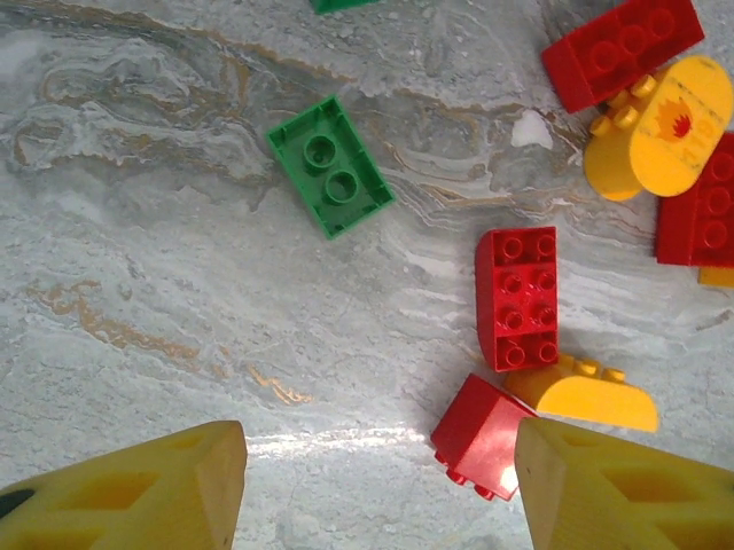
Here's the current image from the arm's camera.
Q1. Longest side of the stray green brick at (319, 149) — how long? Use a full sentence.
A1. End to end, the stray green brick at (319, 149) spans about 1.9 inches.

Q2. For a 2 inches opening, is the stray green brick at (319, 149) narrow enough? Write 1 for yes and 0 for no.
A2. 1

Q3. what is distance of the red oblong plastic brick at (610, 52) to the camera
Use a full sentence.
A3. The red oblong plastic brick at (610, 52) sits 7.7 inches from the camera.

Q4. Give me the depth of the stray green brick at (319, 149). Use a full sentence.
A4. The photo places the stray green brick at (319, 149) at a depth of 7.3 inches.

